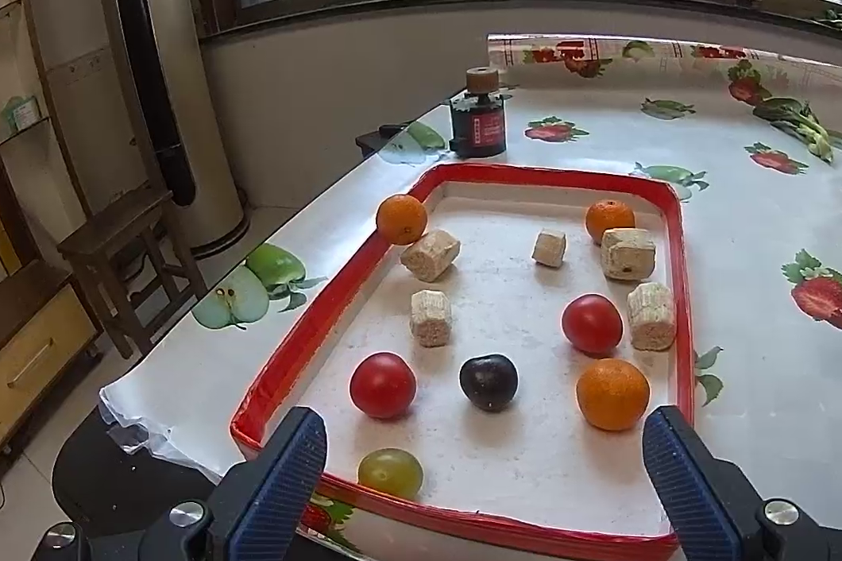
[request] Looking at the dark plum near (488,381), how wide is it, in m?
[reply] 0.028 metres wide.
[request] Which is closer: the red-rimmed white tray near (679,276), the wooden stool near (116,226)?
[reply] The red-rimmed white tray, it seems.
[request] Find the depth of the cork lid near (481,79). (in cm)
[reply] It's roughly 47.1 centimetres from the lens.
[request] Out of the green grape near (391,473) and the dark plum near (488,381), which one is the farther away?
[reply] The dark plum is further away.
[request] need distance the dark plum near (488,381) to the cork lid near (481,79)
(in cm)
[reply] It comes to 34.8 centimetres.
